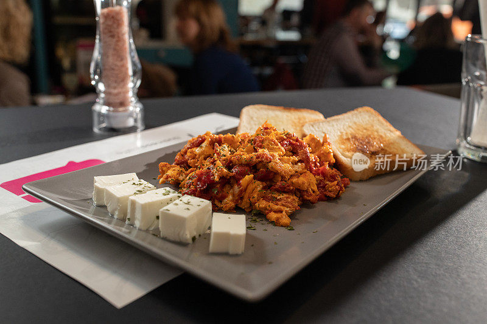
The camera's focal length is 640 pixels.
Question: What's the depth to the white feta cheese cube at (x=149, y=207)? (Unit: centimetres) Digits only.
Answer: 40.8

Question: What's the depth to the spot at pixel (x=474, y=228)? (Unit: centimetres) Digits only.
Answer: 46.3

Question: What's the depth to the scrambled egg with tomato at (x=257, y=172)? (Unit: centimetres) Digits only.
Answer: 45.2

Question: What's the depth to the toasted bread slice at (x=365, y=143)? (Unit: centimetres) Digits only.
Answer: 55.8

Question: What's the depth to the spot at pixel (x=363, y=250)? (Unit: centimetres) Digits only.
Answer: 42.6

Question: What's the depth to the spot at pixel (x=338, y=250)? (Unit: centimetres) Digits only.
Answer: 42.4

